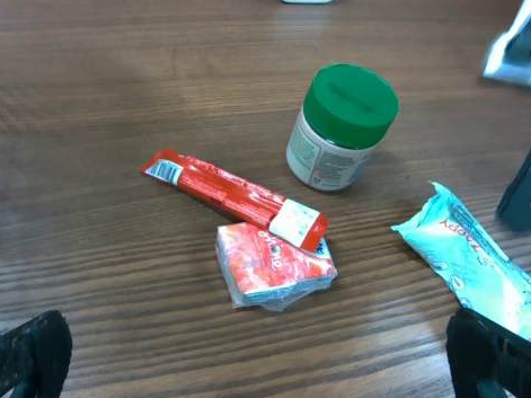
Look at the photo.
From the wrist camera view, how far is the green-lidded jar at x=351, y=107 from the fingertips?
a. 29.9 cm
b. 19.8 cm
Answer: b
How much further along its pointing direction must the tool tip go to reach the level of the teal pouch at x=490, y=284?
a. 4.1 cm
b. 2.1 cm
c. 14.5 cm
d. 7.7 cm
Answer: c
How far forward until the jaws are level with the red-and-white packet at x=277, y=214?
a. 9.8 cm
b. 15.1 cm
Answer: b
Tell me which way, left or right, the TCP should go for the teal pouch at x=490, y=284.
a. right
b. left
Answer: a
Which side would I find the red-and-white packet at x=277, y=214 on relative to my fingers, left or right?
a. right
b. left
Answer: a
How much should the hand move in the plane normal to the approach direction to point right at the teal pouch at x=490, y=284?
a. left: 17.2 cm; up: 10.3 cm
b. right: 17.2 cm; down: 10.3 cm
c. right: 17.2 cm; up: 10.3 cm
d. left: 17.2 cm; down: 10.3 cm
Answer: b
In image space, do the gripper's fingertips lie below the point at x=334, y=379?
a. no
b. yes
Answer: a
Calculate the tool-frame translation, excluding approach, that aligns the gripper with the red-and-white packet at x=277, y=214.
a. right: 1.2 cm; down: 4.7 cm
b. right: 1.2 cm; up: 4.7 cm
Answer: a
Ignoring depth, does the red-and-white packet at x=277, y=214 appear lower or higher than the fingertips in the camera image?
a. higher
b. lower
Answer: a
